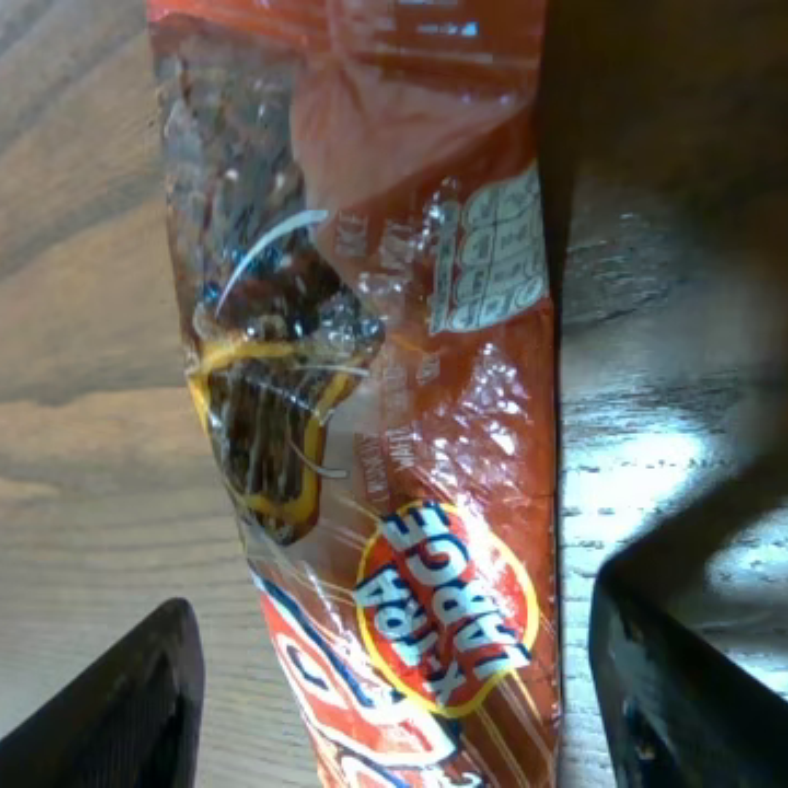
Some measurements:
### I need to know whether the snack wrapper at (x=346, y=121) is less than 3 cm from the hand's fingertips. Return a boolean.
False

